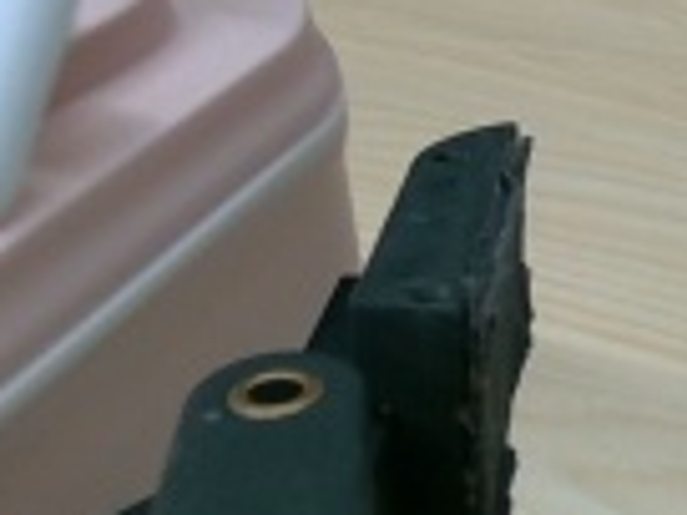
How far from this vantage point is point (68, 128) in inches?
6.65

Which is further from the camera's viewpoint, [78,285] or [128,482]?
[128,482]

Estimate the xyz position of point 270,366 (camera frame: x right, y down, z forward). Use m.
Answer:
(-0.004, 0.007, 0.077)

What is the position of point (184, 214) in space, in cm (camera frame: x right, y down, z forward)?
(-2.3, -0.7, 17.2)

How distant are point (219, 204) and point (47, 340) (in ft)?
0.11

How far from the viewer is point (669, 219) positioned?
14.09 inches

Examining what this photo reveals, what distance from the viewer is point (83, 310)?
0.16 meters

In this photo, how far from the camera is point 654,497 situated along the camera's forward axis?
0.28 metres

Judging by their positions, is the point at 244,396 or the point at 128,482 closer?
the point at 244,396

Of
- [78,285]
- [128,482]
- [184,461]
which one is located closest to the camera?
[184,461]

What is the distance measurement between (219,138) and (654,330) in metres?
0.19

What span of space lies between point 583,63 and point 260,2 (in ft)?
0.90

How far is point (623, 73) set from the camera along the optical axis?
43.3cm

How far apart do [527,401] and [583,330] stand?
0.103 ft

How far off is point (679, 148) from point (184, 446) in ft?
1.14

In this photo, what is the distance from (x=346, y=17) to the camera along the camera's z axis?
0.50 metres

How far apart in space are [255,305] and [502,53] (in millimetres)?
292

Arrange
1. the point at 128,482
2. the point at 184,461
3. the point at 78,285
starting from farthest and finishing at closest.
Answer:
1. the point at 128,482
2. the point at 78,285
3. the point at 184,461

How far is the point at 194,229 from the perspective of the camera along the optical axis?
17.4 cm

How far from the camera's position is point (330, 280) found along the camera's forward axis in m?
0.21

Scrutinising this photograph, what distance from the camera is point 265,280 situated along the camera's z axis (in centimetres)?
19.3

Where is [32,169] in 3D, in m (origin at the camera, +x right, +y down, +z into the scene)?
(-0.041, -0.013, 0.162)
